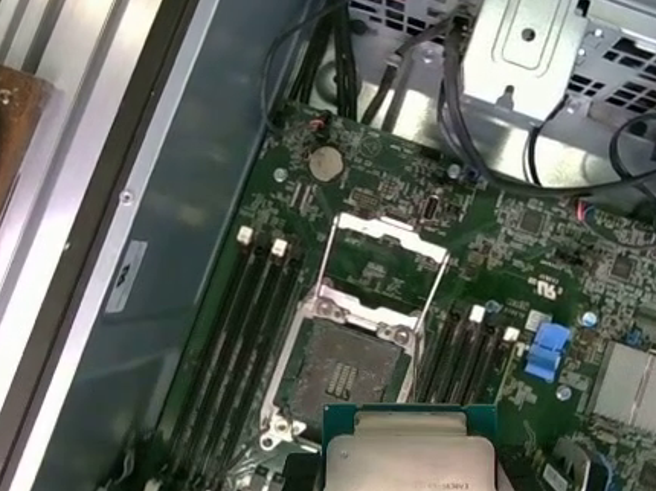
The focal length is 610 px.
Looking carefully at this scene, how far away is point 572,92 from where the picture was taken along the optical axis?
352mm

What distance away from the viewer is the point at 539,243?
1.117 feet

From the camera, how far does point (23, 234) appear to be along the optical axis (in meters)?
0.388

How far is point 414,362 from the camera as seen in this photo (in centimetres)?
33.7

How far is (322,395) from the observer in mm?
343

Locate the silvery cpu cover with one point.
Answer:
(371, 227)

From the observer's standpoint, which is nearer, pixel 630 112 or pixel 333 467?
pixel 333 467

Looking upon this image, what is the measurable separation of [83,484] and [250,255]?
0.139 metres

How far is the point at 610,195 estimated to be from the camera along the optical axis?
349mm

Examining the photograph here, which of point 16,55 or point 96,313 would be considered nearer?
point 96,313

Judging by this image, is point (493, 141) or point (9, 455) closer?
point (9, 455)

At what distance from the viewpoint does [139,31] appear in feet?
1.282

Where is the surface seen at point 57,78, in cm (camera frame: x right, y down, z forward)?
(-17.1, -10.6, 39.3)

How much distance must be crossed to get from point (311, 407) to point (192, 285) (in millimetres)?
95

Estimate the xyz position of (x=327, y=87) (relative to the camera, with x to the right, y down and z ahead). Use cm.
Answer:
(0.0, -9.7, 37.4)

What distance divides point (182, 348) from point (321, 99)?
169 millimetres

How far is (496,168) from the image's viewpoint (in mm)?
360

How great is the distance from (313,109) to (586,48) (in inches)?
6.03
